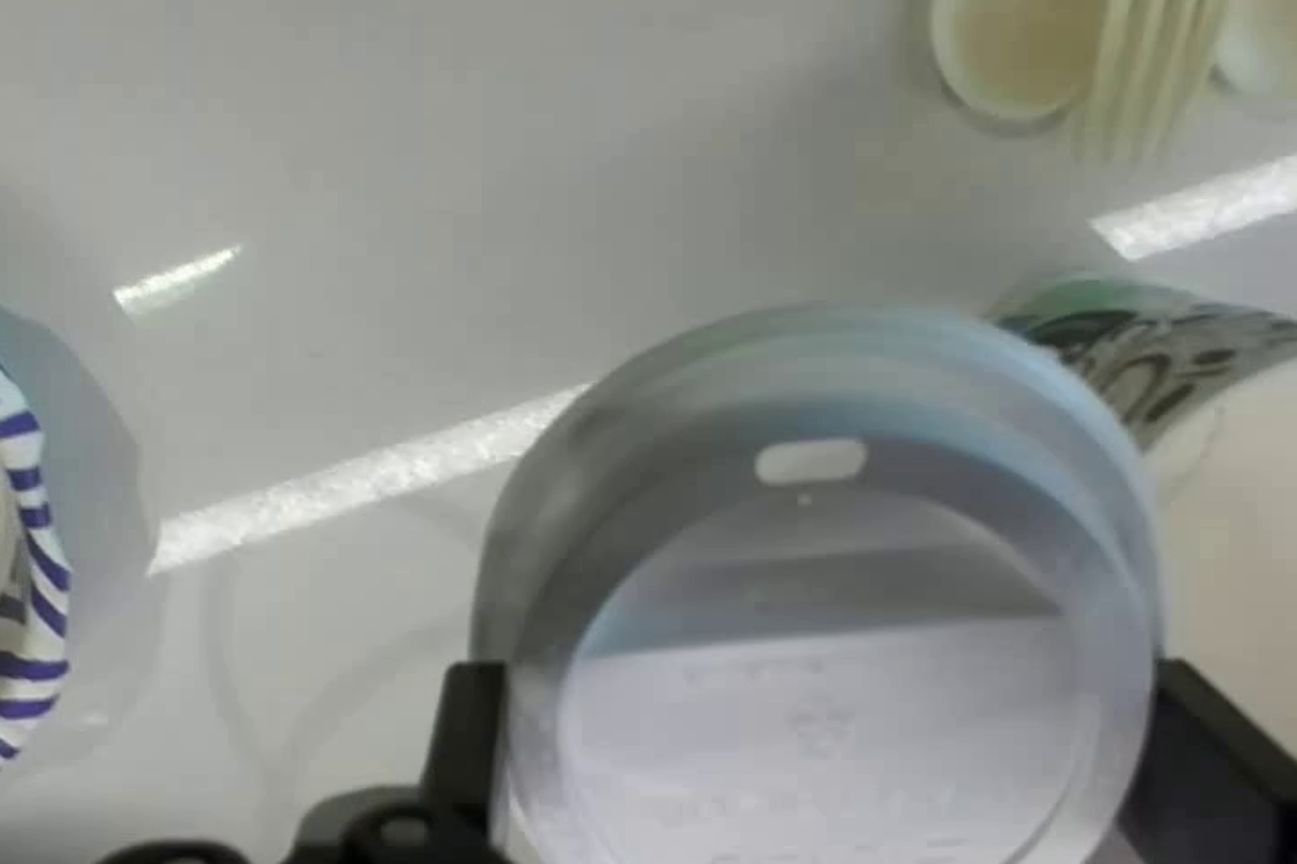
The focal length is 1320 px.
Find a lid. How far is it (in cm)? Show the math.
Location: (820, 613)
Edge pixels: (475, 648), (1154, 648)
Size in the image = 1154 - 475 = 679 px
Actual size ≈ 7.8 cm
Distance = focal length × actual size / size in the image = 1320 × 7.8 / 679 = 15.2 cm
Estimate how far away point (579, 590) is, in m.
0.15
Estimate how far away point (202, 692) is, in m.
0.33
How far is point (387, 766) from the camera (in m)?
0.34
